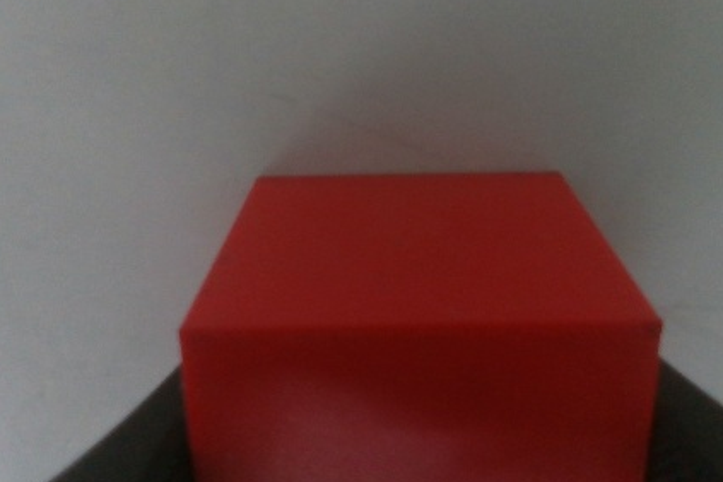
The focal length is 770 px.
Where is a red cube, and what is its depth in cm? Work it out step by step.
Pixel: (423, 323)
Edges: (182, 339), (658, 339)
Apparent size = 658 - 182 = 476 px
True size ≈ 5.1 cm
Distance = focal length * true size / apparent size = 770 * 5.1 / 476 = 8.2 cm
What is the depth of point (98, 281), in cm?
13.3
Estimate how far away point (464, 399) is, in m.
0.083
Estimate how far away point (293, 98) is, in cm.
12.5
